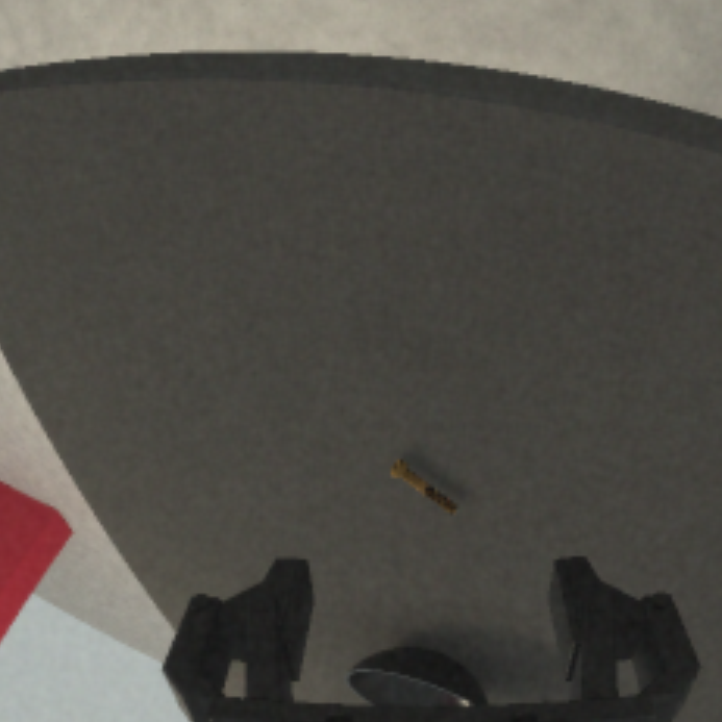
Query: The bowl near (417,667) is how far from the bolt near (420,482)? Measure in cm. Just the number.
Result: 16.6
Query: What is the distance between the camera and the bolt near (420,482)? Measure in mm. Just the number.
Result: 256
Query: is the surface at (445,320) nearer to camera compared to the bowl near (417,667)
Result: yes
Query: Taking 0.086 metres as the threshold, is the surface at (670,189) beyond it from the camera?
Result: yes
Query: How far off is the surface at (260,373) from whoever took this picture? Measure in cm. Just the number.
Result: 25.9
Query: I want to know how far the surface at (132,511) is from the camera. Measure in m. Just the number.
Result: 0.421
